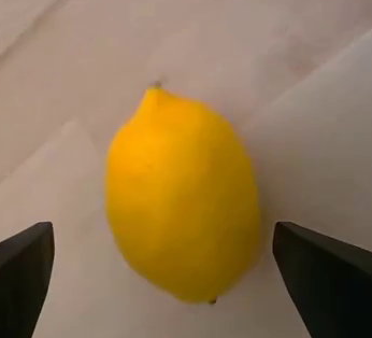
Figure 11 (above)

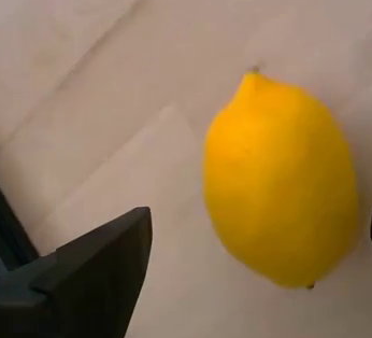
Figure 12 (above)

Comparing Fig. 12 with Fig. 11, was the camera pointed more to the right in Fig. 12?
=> No.
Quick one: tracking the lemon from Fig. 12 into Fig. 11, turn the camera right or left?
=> Left.
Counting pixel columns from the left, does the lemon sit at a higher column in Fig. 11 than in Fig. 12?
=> No.
